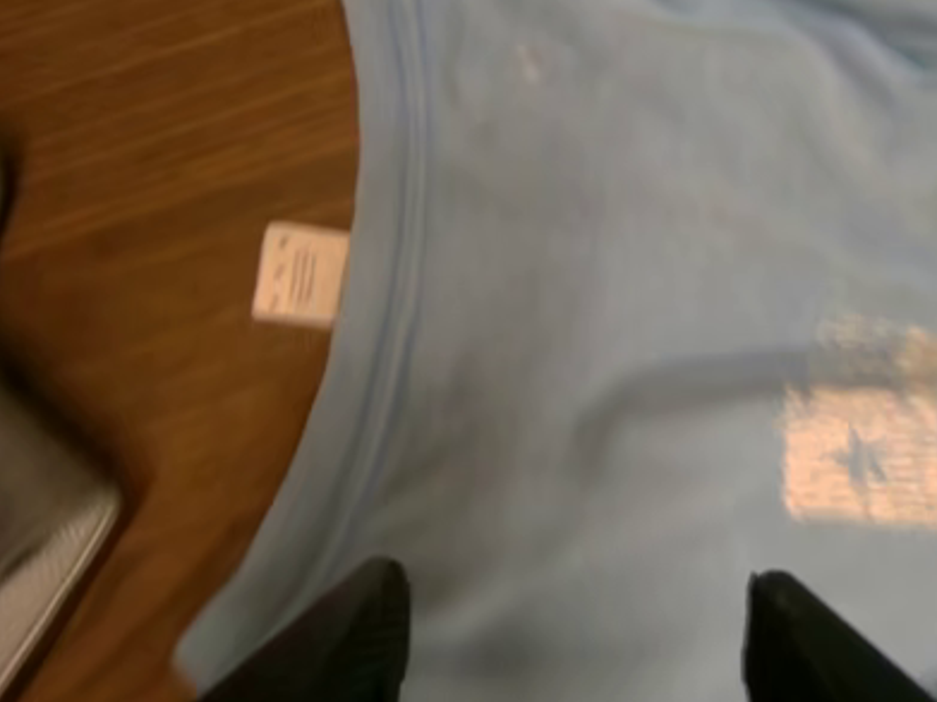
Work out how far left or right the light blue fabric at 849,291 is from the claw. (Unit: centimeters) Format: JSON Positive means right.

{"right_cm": 8.1}

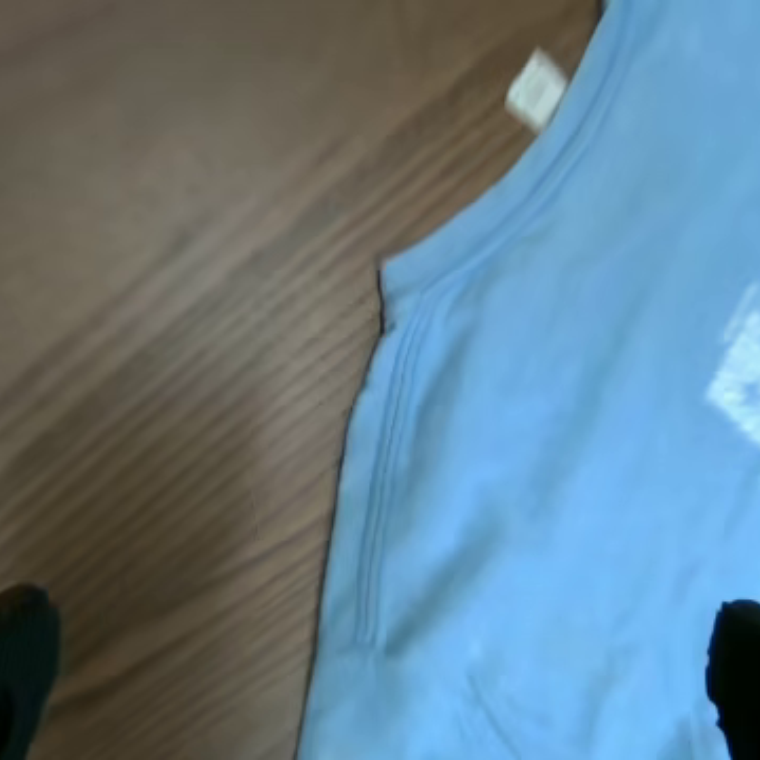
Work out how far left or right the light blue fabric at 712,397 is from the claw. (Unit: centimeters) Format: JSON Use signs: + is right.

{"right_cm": 15.7}

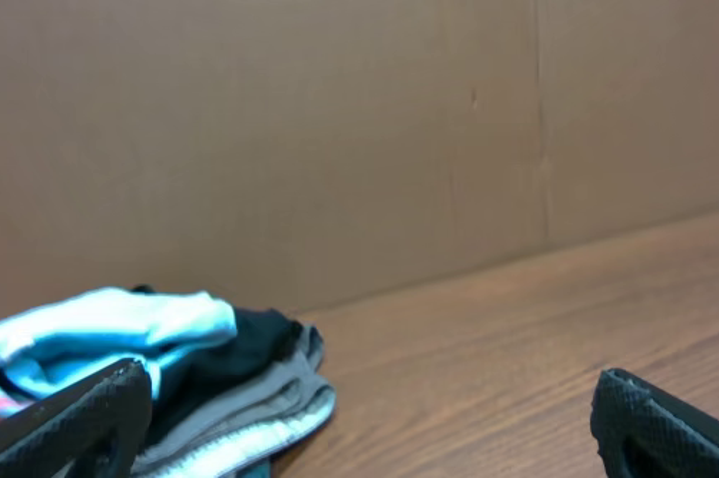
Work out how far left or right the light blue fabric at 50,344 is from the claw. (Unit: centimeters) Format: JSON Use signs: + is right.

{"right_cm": -20.9}

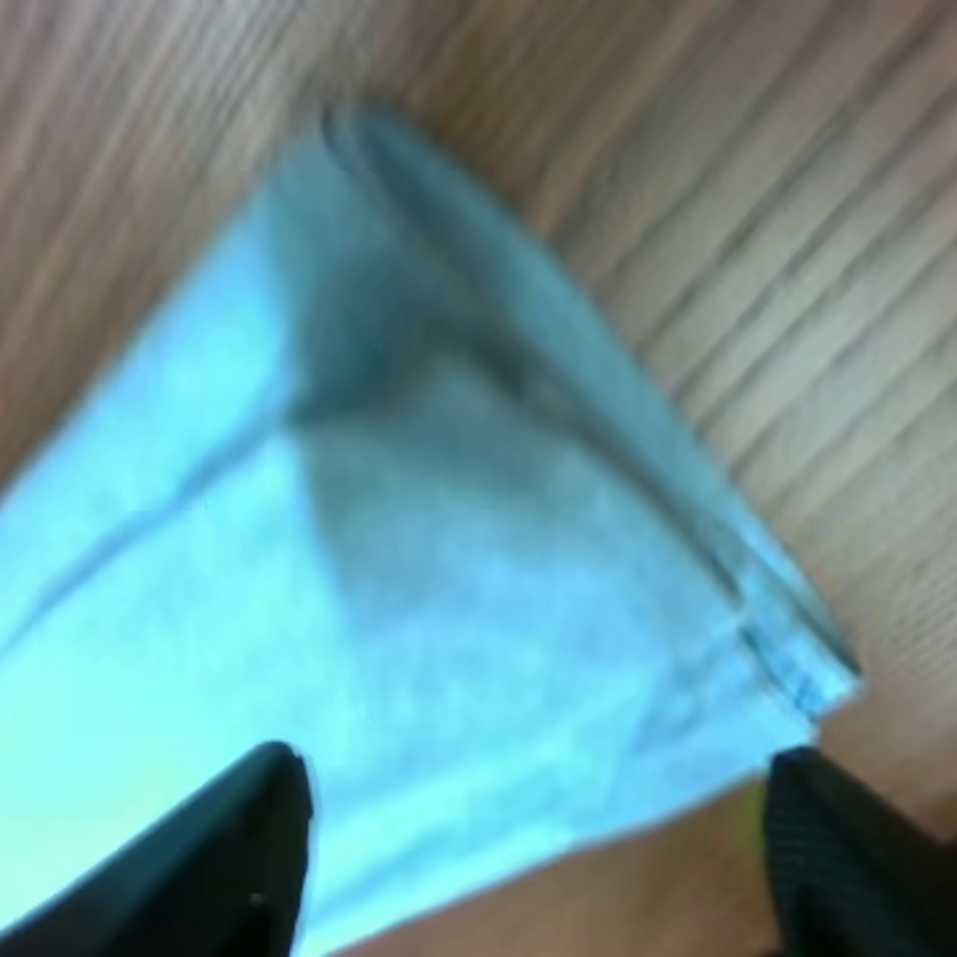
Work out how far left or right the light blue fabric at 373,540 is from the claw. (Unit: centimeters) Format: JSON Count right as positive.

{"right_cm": -3.1}

